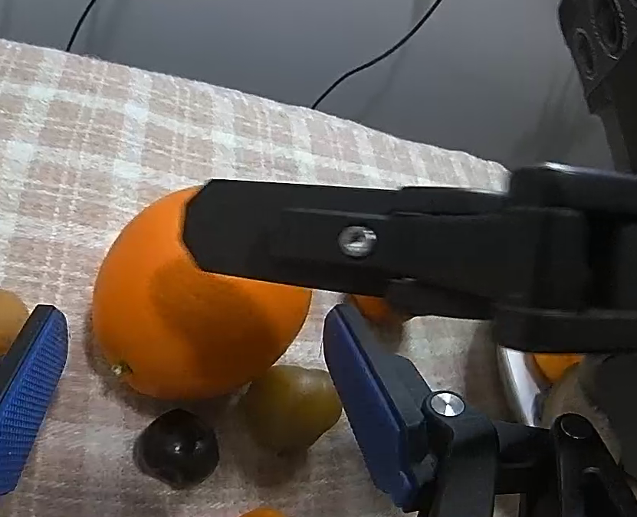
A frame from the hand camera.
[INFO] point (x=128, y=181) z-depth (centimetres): 19
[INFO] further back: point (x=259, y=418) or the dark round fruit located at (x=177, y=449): point (x=259, y=418)
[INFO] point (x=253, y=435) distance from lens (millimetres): 162
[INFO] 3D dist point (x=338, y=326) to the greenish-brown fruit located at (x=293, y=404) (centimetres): 5
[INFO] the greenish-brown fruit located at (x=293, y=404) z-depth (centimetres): 15
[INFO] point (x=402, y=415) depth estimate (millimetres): 84
